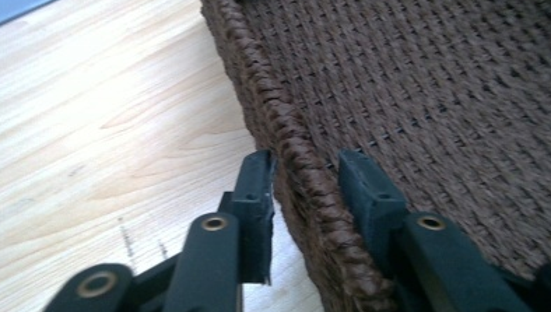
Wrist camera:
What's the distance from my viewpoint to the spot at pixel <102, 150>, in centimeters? 23.4
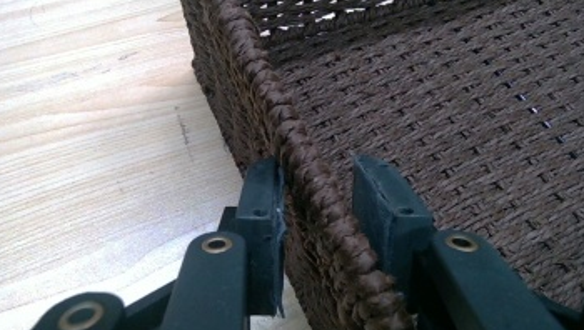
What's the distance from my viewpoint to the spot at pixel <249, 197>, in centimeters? 8.3
